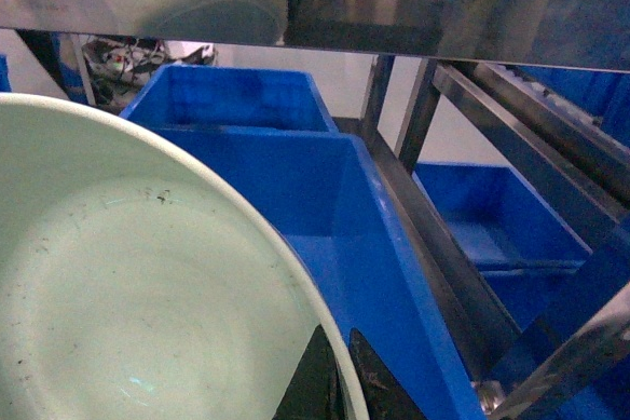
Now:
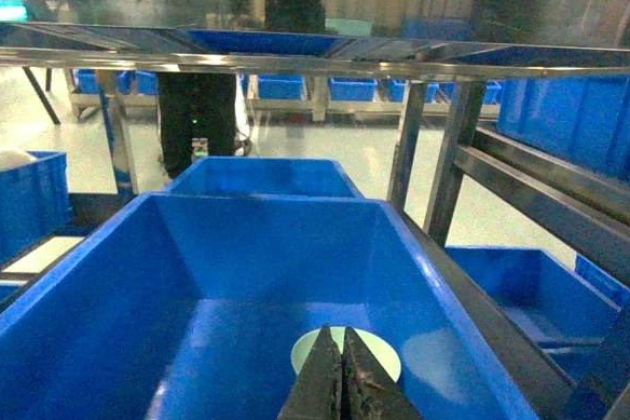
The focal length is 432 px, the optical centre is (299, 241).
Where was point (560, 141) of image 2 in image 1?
[541, 65]
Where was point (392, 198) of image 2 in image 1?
[366, 113]
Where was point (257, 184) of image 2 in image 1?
[224, 96]
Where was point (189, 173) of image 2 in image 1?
[149, 88]
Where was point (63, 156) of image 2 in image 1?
[2, 59]
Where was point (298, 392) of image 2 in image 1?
on the gripper
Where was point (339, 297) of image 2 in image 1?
[307, 228]
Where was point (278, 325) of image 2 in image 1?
hidden
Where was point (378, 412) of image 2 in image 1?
on the gripper
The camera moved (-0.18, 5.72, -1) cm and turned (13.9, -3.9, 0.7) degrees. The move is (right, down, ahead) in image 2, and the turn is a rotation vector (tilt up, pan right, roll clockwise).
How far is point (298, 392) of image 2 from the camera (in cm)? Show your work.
Same point in image 1: it moves with the camera, so can't triangulate
Estimated depth ≈ 7.6 cm
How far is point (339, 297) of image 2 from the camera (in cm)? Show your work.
Same point in image 1: (307, 228)
Lens distortion: small
With the camera's turn undone = (307, 228) rotated by (-13.9, 3.9, -0.7) degrees = (338, 334)
Shift in y = 334 - 297 = 37 px
Pixels from centre = 334 - 241 = 93 px
Depth = (focal length × move down - pixels from centre × move ahead) / shift = (432 × 5.72 - 93 × (-1)) / 37 = (2471.04 - (-93)) / 37 = 2564.04 / 37 = 69.3 cm
